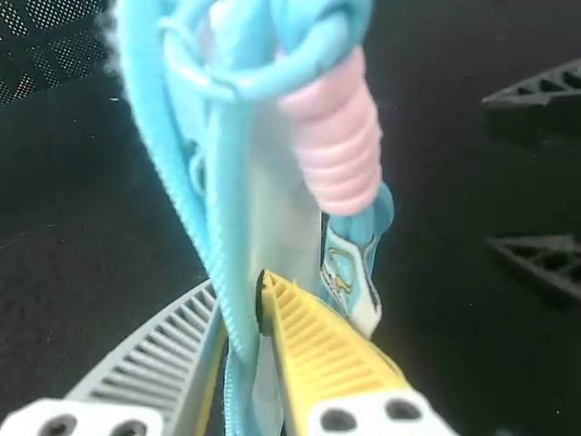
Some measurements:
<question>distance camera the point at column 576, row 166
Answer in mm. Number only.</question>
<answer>296</answer>
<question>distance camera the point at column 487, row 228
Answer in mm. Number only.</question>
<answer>279</answer>
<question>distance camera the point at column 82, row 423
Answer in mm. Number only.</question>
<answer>69</answer>
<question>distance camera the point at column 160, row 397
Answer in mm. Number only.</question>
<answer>82</answer>
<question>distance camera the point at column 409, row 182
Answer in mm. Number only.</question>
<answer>310</answer>
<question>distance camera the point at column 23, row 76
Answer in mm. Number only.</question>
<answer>450</answer>
